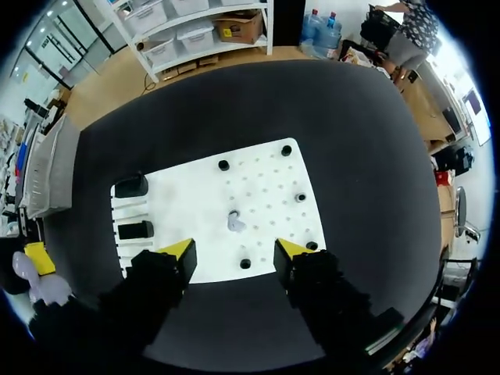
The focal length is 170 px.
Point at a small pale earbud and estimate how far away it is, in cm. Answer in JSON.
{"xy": [233, 221], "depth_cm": 16.0}
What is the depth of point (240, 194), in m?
0.196
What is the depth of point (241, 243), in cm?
18.3
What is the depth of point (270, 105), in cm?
22.8
